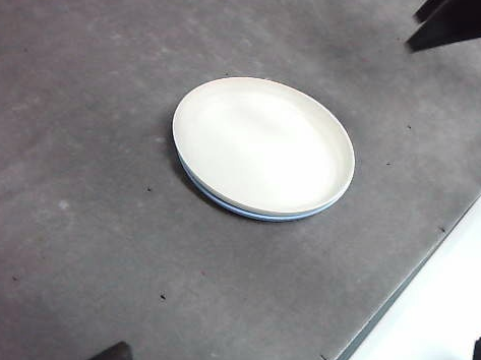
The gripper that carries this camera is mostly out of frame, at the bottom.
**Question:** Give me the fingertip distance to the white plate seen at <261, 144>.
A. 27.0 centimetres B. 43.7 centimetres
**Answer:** B.

